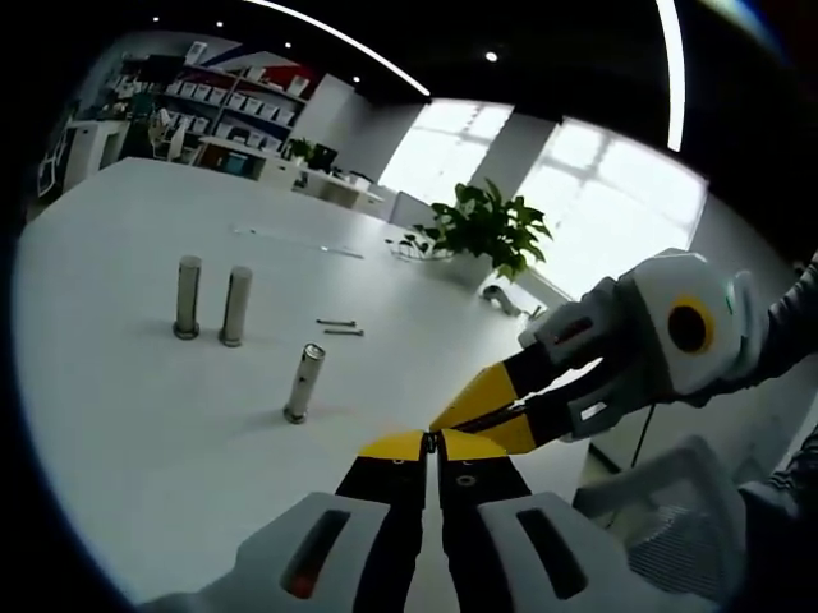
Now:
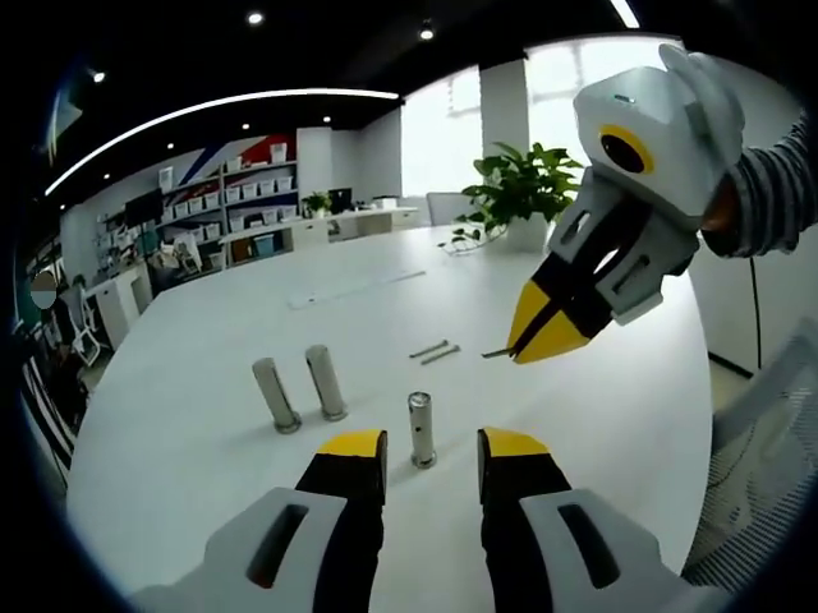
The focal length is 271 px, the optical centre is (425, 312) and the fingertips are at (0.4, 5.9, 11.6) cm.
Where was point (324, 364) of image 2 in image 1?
[243, 288]
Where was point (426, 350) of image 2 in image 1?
[333, 322]
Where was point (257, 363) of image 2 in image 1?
[186, 258]
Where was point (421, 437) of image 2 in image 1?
[303, 389]
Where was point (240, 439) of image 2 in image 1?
[139, 326]
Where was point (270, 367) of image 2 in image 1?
[196, 266]
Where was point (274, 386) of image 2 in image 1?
[191, 287]
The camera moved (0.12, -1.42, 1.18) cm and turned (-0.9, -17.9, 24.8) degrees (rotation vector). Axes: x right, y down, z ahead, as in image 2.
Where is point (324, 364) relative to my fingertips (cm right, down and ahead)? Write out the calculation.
Match in image 1: (243, 288)
Lens distortion: too large to triangulate
Estimated depth: about 19.1 cm
Right of the camera: about -7.6 cm
Down from the camera: about 3.9 cm
Offset = (right, down, depth) - fingertips = (-7.6, 3.9, 19.1) - (0.4, 5.9, 11.6) = (-8.0, -2.0, 7.5) cm
Between the fingers? no
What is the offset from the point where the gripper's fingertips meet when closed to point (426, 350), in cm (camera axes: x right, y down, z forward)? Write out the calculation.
Match in image 1: (333, 322)
Lens distortion: too large to triangulate
Estimated depth: about 31.0 cm
Right of the camera = (x - centre x) * depth / focal length = (426 - 425) * 31.0 / 271 = 0.1 cm
Down from the camera = (y - centre y) * depth / focal length = (350 - 312) * 31.0 / 271 = 4.3 cm
Offset = (right, down, depth) - fingertips = (0.1, 4.3, 31.0) - (0.4, 5.9, 11.6) = (-0.3, -1.6, 19.4) cm
Between the fingers? no
